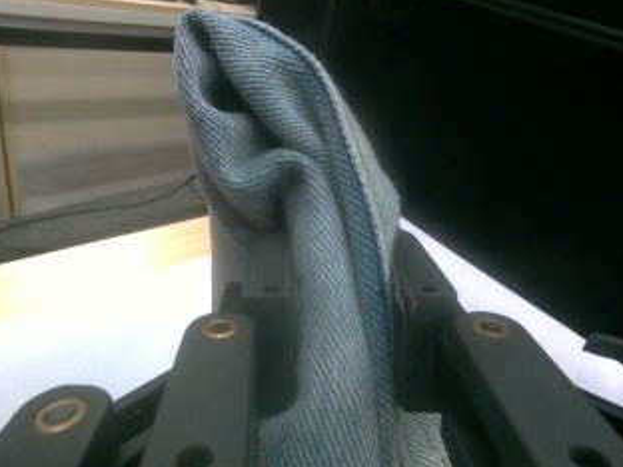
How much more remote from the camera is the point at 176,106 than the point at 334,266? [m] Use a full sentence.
How much farther the point at 176,106 is than the point at 334,266 from the camera: 1.590 m.
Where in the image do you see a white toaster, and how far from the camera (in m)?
This photo doesn't show any white toaster.
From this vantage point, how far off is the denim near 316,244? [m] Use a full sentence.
The range from the camera to the denim near 316,244 is 0.089 m.
